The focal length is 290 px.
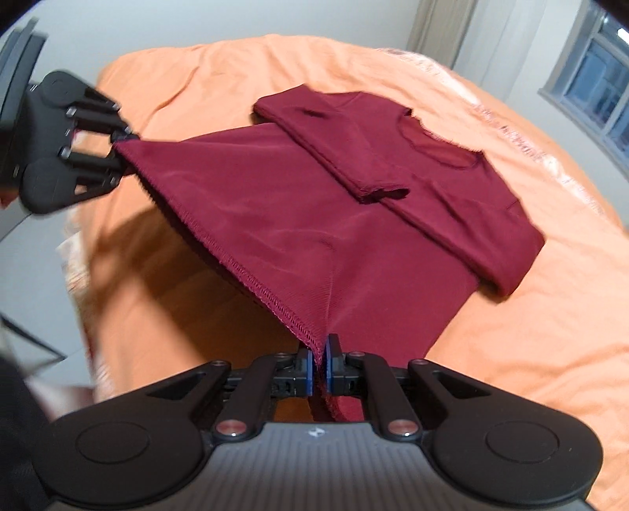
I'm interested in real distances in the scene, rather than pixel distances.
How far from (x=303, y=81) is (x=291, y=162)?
0.315 metres

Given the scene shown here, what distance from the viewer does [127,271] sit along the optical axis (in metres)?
0.236

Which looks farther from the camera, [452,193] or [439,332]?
[452,193]

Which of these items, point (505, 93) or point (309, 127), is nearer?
point (309, 127)

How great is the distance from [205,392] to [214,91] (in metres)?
0.534

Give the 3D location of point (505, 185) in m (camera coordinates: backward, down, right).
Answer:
(-0.408, -0.156, 0.317)

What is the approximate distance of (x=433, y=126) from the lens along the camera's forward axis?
0.462 metres

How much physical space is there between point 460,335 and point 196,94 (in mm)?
550

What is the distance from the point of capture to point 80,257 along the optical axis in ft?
0.760

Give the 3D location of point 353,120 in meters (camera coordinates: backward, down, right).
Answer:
(-0.411, -0.245, 0.053)

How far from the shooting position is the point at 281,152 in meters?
0.328

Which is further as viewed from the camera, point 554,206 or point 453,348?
point 554,206

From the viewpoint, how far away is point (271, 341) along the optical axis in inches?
9.24

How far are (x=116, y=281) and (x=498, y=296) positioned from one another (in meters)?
0.403

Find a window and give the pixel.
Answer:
(598,79)

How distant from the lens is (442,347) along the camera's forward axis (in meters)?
0.253

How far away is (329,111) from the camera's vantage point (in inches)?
15.96

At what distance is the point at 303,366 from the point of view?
99 mm
